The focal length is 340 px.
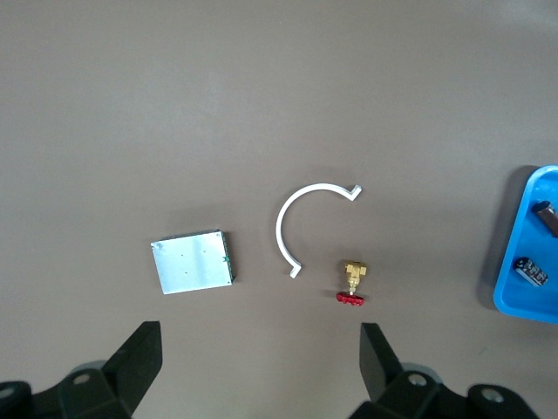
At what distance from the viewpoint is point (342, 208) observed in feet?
1.976

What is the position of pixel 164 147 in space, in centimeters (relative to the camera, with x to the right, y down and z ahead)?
(-21.0, -11.8, 60.4)

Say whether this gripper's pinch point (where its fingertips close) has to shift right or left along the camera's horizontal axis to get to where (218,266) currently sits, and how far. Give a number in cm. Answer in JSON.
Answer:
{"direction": "left", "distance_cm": 10.2}

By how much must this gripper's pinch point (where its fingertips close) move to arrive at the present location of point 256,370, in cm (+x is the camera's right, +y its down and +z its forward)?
(-3.9, 24.8, 50.0)

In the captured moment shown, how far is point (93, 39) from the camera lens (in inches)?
22.88

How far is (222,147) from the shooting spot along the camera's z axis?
598 mm

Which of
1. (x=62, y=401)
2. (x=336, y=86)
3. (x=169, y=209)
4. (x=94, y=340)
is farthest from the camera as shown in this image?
(x=94, y=340)

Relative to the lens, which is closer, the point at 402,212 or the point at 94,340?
the point at 402,212

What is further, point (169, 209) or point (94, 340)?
point (94, 340)

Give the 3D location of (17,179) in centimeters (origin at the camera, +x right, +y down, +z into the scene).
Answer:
(-49.6, -6.3, 62.9)

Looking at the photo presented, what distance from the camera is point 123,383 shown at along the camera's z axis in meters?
0.117

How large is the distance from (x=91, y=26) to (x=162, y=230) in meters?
0.372

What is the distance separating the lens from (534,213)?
580 millimetres

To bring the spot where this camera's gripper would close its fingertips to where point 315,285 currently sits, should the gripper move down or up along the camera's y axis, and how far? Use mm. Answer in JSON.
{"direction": "down", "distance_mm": 73}

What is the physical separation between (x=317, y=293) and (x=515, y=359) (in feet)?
1.284

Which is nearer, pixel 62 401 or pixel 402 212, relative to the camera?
pixel 62 401

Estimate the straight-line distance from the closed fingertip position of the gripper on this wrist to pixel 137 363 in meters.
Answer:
0.058

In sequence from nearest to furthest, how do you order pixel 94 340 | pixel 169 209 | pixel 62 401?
pixel 62 401, pixel 169 209, pixel 94 340

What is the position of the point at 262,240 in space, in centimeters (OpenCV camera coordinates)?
(-3.5, 5.0, 62.1)

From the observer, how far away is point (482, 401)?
9.3cm

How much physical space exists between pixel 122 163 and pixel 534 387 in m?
0.875

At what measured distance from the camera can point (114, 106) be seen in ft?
1.961

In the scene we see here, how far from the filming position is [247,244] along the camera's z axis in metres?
0.624

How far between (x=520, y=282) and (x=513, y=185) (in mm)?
175

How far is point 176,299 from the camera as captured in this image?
650 mm

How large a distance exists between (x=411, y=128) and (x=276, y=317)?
41.8cm

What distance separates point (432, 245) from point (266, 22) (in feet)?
1.578
